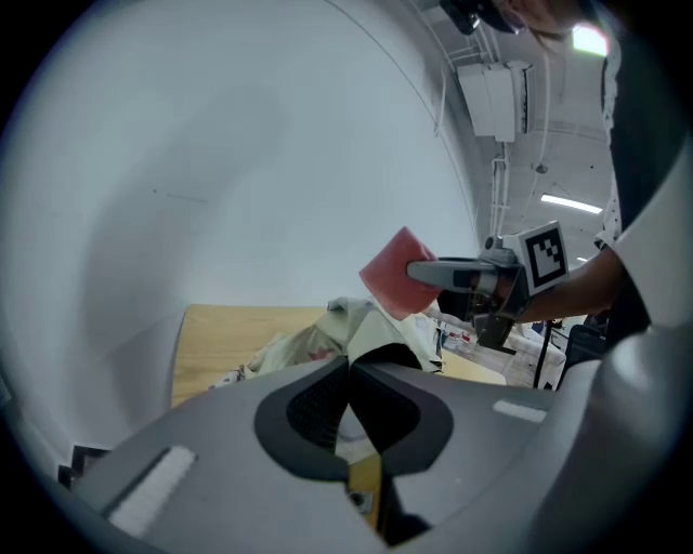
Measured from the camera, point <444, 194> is 120 centimeters away.
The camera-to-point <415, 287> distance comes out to 20 centimeters.
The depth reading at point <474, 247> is 294 centimeters.
